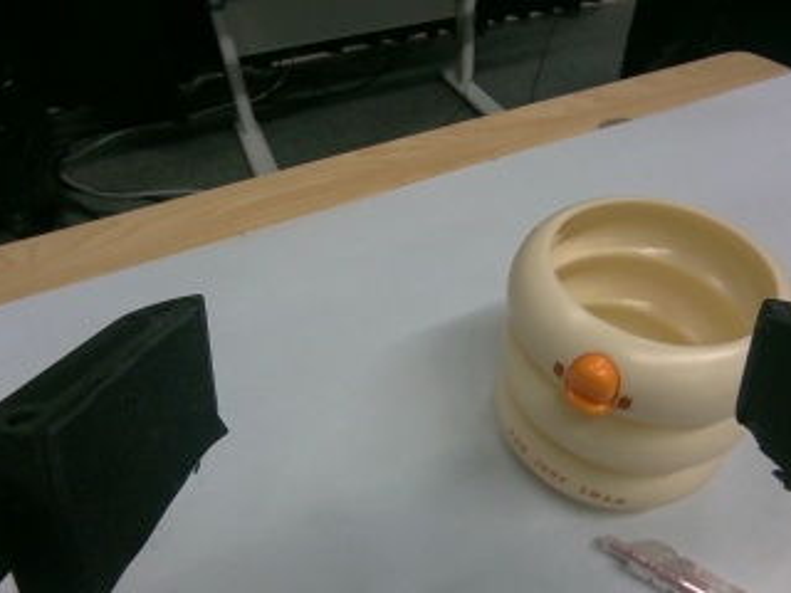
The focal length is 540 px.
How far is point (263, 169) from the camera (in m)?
1.498
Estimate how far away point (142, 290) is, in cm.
32.8
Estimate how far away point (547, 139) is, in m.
0.479
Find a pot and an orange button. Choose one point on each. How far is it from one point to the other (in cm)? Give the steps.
Pot: at (629, 359), depth ~ 16.4 cm
Orange button: at (592, 381), depth ~ 16.8 cm
Difference in the image plane ~ 1.3 cm
Depth difference = 16.8 - 16.4 = 0.4 cm
Straight-line distance = sqrt(difference in the image plane**2 + depth difference**2) = sqrt(1.3**2 + 0.4**2) = 1.4 cm
